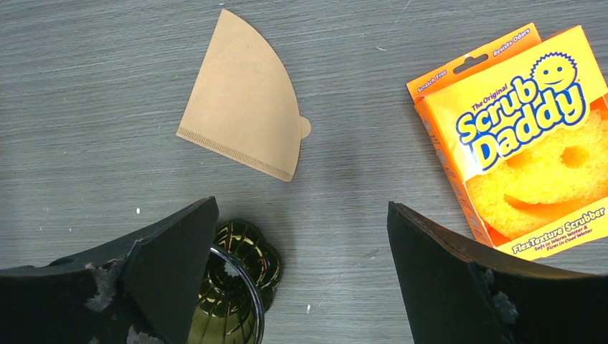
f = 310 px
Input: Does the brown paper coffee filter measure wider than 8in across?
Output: no
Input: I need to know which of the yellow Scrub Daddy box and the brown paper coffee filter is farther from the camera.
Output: the brown paper coffee filter
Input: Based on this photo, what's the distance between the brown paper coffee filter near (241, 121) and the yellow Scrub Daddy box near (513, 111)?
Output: 8.2in
